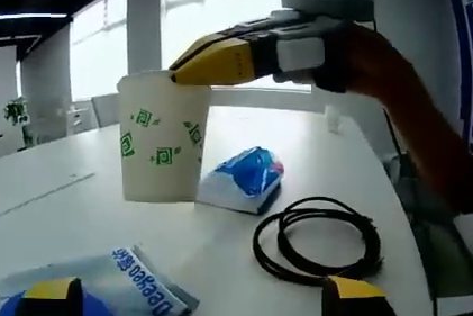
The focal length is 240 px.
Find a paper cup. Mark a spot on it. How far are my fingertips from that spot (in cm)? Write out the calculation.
Where the fingertips would meet: at (203, 262), depth ≈ 12.4 cm
Paper cup: at (163, 113), depth ≈ 14.1 cm
Ahead = object depth − fingertip depth = 14.1 − 12.4 = 1.7 cm
Right of the fingertips ≈ -2.5 cm
Down from the fingertips ≈ -8.6 cm
Distance = √(ahead² + right² + down²) = √(1.7² + (-2.5)² + (-8.6)²) = 9.1 cm
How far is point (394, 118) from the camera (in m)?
0.179
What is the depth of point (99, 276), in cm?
17.0
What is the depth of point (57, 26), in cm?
359.2
